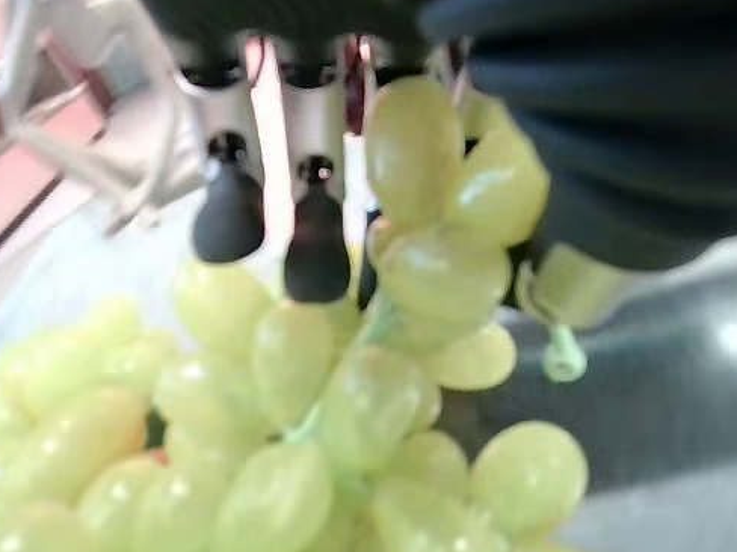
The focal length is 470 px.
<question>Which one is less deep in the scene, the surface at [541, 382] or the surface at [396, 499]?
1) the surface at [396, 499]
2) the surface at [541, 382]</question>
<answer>1</answer>
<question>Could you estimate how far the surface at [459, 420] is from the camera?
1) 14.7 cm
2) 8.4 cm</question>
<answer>1</answer>
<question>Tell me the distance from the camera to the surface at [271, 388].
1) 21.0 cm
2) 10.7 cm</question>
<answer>2</answer>
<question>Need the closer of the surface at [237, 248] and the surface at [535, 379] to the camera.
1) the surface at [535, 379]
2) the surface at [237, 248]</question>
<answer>2</answer>
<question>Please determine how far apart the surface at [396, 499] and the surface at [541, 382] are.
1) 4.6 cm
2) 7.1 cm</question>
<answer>2</answer>
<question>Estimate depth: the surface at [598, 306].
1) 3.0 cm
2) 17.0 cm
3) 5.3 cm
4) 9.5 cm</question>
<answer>4</answer>
